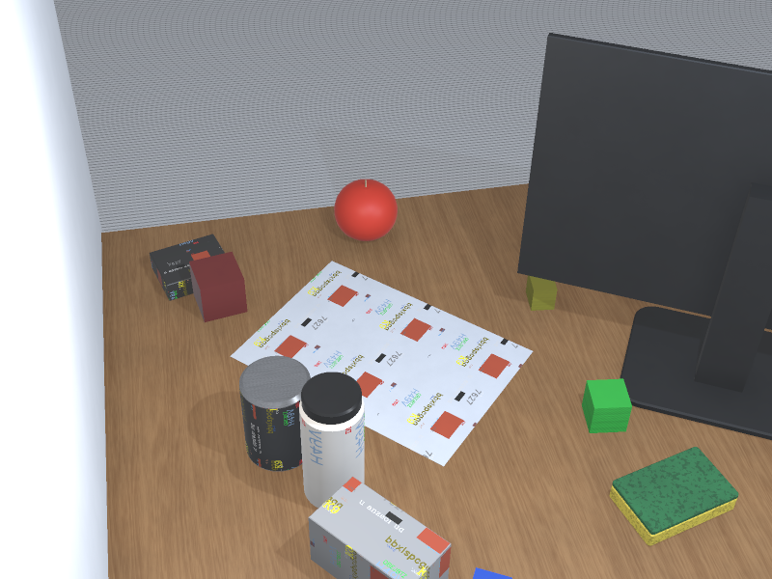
Please report the distance between the lens and the sponge at (x=673, y=495). Answer: 112 centimetres.
which one is more distant the jar at (x=331, y=434) or point (x=434, y=351) Answer: Point (x=434, y=351).
please estimate depth for the block at (x=606, y=405) Answer: 119 centimetres.
Estimate the camera's range to point (x=325, y=200). Answer: 251 centimetres.
How long would a straight line from the jar at (x=331, y=434) to the block at (x=606, y=405) be? Answer: 33 centimetres.
How far off is the box at (x=178, y=263) from whoever took this picture? Answer: 138 centimetres.
Quick one: depth of point (x=615, y=93)? Answer: 108 centimetres.
